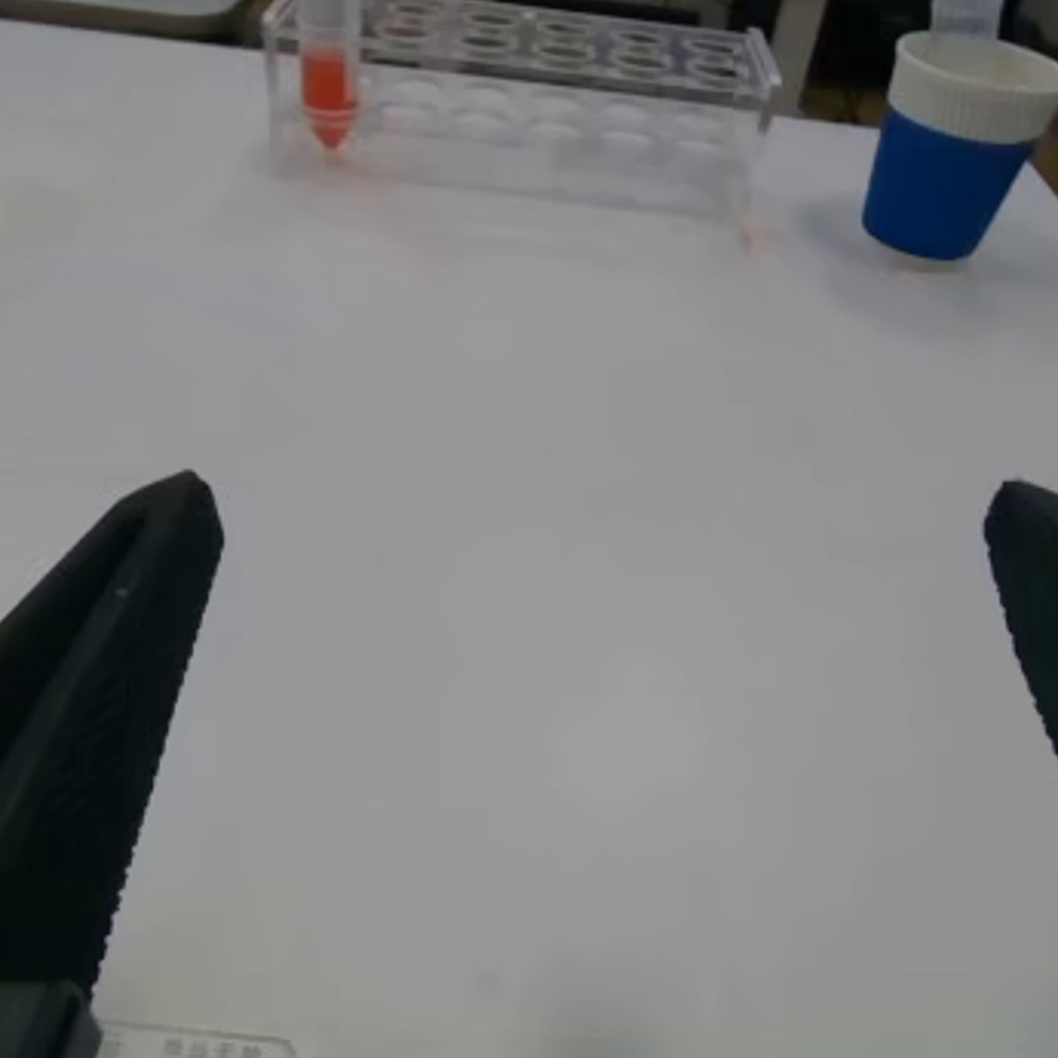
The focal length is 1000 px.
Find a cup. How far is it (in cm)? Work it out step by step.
Location: (976, 87)
Endpoints: (882, 133), (1023, 162)
Size in pixels = √((1023 − 882)² + (162 − 133)²) = 144 px
True size ≈ 6.4 cm
Distance from the camera = focal length × true size ÷ size in pixels = 1000 × 6.4 ÷ 144 = 44.4 cm
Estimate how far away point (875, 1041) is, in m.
0.223
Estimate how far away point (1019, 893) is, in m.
0.253
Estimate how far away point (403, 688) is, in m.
0.280
